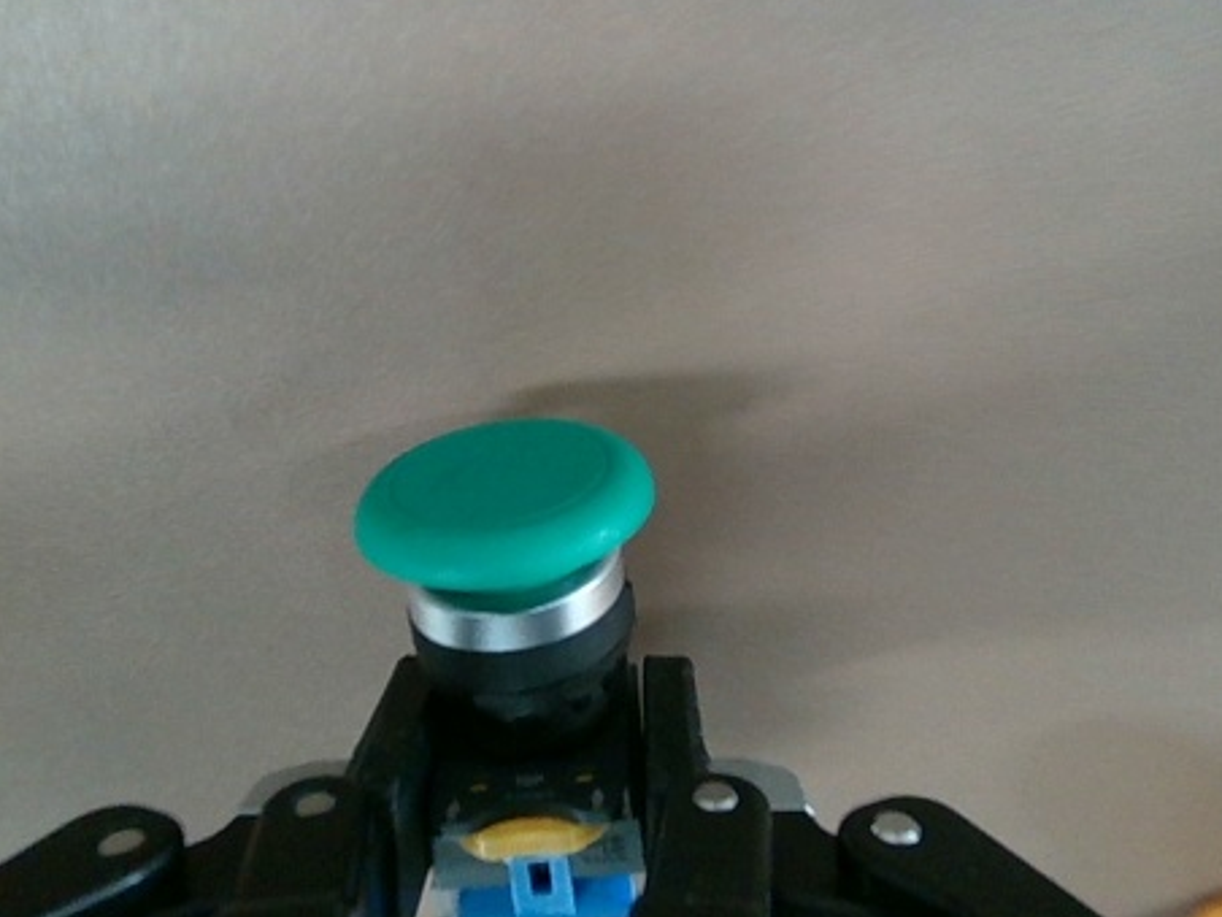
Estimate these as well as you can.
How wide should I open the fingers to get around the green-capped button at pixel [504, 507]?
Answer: Looks like 37 millimetres.
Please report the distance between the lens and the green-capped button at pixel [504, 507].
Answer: The green-capped button at pixel [504, 507] sits about 129 millimetres away.
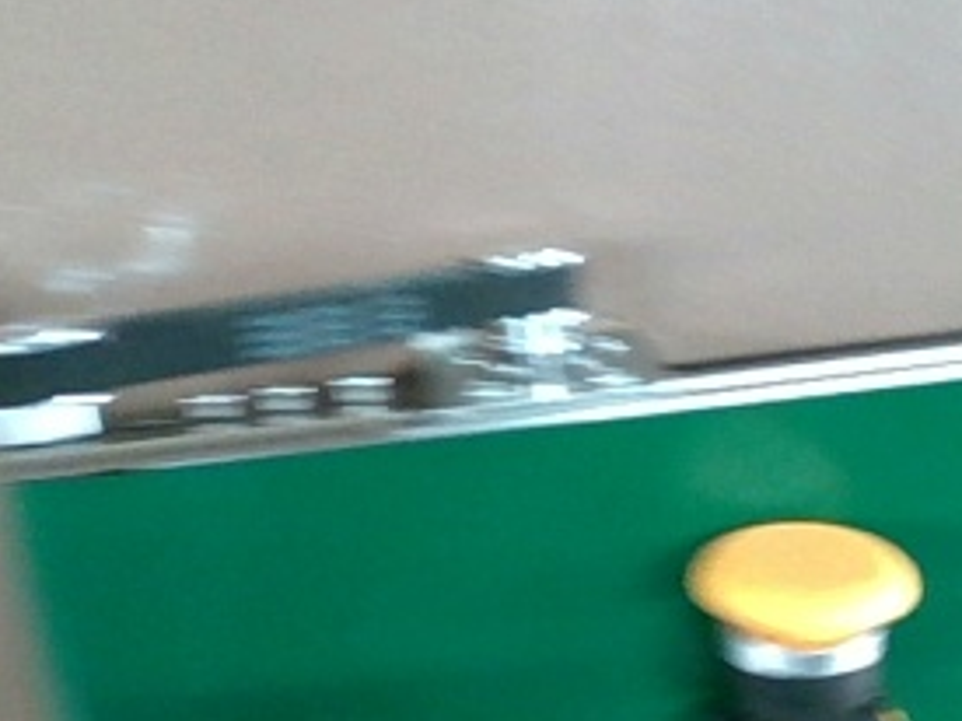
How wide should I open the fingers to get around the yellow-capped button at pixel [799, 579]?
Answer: Looks like 26 millimetres.
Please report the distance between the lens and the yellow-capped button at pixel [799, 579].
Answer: The yellow-capped button at pixel [799, 579] sits about 261 millimetres away.
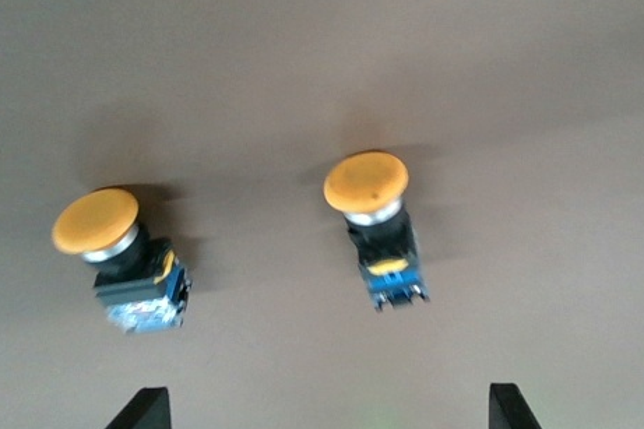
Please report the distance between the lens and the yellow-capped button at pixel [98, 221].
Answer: The yellow-capped button at pixel [98, 221] sits about 252 millimetres away.
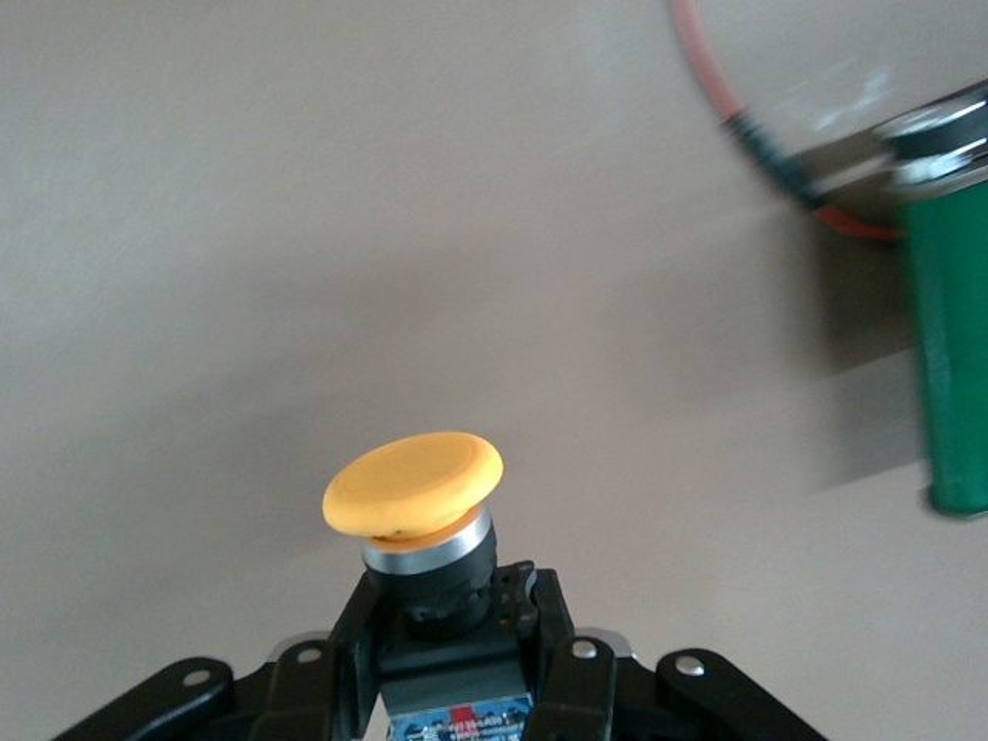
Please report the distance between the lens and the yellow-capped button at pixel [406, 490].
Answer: The yellow-capped button at pixel [406, 490] sits about 120 millimetres away.
